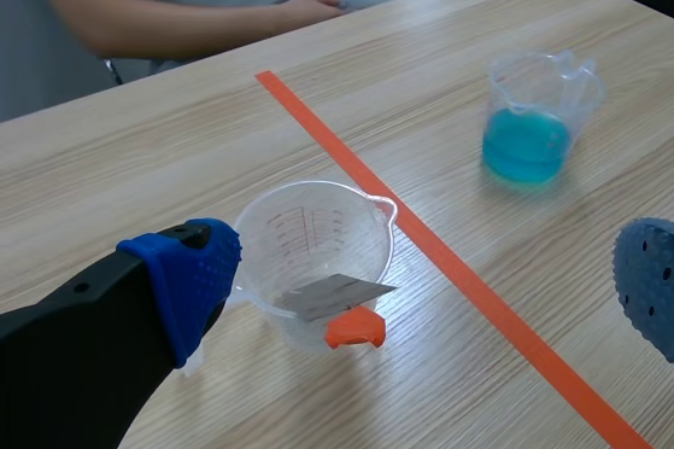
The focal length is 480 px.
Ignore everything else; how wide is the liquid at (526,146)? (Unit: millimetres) 71 millimetres
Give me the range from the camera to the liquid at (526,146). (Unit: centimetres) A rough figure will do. 40 centimetres
